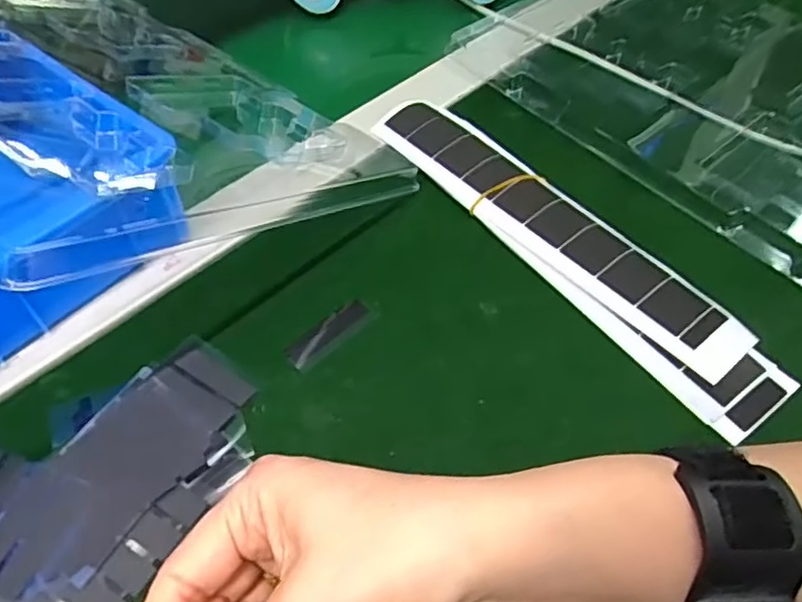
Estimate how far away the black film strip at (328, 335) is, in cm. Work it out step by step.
Edges: (291, 363), (366, 305)
Real size ≈ 4.8 cm
Size in the image = √((366 − 291)² + (363 − 305)²) = 95 px
Focal length ≈ 630 px
Depth = focal length × real size / size in the image = 630 × 4.8 / 95 = 31.8 cm
